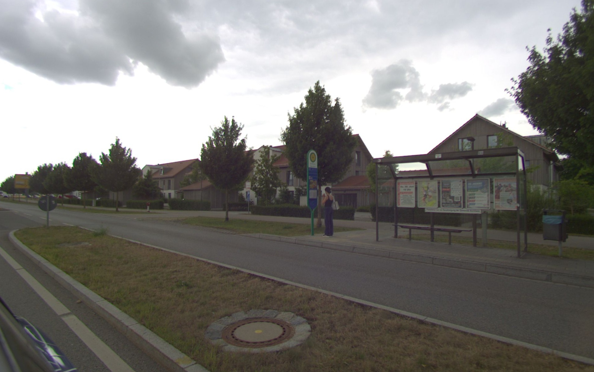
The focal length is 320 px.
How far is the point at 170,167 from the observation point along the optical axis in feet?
257

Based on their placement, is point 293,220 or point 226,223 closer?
point 226,223

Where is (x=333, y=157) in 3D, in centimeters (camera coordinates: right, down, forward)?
(161, -119, 1375)

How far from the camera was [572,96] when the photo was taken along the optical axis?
7.23 m

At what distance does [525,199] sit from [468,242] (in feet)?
9.10

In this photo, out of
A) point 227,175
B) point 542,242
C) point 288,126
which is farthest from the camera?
point 227,175

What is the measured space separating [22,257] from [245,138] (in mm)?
13705

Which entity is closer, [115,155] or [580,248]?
[580,248]

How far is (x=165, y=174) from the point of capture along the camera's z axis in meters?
73.5

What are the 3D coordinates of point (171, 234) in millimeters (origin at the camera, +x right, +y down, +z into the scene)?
(-4606, 1740, 11542)

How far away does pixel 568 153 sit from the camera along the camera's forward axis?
8.19 m

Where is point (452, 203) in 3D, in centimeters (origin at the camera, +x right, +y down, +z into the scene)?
(473, 51, 964)

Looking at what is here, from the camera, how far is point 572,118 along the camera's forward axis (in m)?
7.65

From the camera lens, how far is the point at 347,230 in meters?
14.4

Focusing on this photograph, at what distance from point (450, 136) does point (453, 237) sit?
86.1 ft

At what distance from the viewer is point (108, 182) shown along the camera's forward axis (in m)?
31.6

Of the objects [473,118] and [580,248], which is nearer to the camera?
[580,248]

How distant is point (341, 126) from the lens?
1371 centimetres

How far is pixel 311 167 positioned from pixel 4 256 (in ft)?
32.6

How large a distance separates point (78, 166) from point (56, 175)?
1191 cm

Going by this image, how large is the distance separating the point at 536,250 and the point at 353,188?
29.8 metres

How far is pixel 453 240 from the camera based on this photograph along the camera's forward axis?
36.5 feet

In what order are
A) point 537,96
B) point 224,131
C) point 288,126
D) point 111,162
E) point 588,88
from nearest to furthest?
point 588,88, point 537,96, point 288,126, point 224,131, point 111,162
